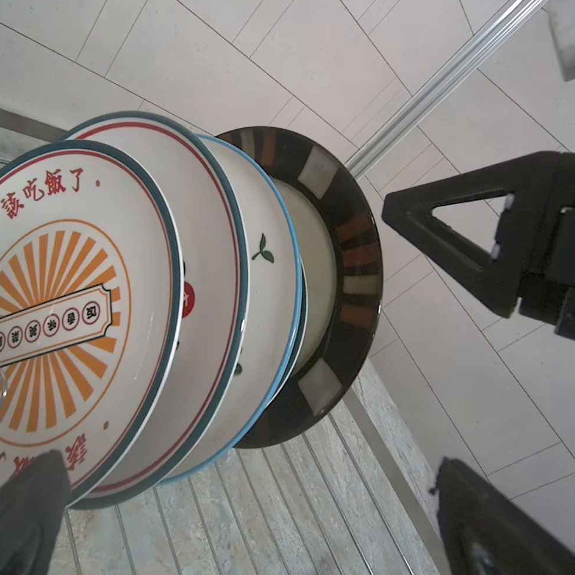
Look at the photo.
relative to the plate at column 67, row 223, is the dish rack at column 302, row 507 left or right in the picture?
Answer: Right
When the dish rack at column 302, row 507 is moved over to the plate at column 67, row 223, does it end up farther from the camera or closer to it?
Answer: Closer
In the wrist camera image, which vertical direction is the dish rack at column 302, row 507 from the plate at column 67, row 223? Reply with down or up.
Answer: Down
